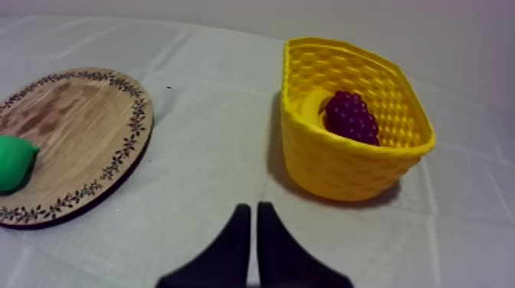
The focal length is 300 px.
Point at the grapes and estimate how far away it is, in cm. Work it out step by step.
Location: (350, 116)
Edges: (326, 109), (376, 122)
Span in the image = √((376 - 326)² + (122 - 109)²) = 52 px
Actual span ≈ 7.3 cm
Distance from the camera = focal length × actual span / span in the image = 300 × 7.3 / 52 = 42.1 cm
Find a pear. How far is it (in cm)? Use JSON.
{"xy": [14, 162], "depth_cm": 24.7}
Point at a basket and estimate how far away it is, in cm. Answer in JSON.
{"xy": [338, 168], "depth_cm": 28.8}
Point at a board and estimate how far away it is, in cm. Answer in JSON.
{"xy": [76, 130], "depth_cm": 34.4}
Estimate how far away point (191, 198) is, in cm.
31.2
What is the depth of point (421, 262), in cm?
29.1
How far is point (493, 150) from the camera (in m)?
0.482
